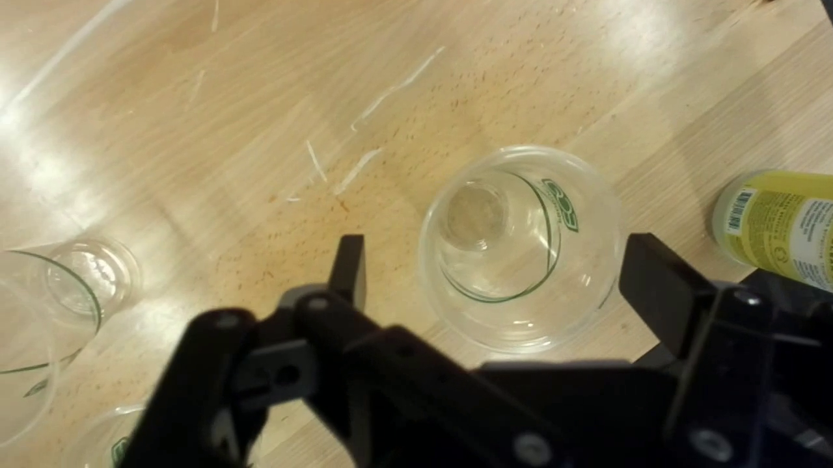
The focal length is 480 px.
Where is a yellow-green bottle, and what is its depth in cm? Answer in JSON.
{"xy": [778, 224], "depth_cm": 28.4}
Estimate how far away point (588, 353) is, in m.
0.353
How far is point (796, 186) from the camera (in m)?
0.286
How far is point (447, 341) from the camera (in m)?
0.339
